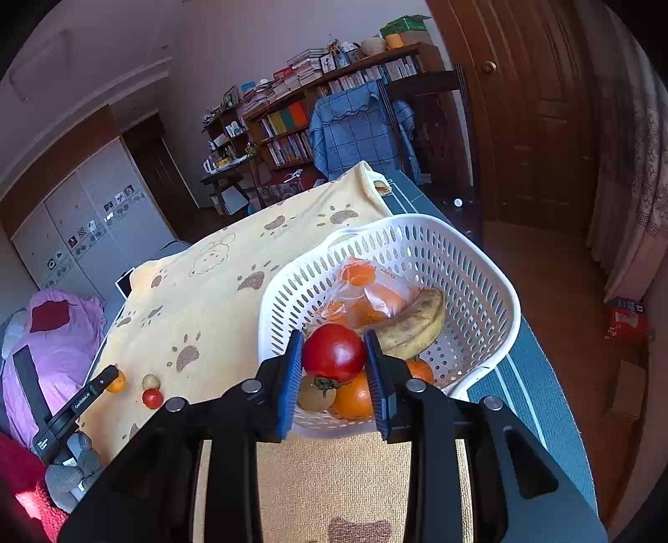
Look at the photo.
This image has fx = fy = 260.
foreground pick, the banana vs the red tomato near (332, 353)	The red tomato
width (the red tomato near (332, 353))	27 millimetres
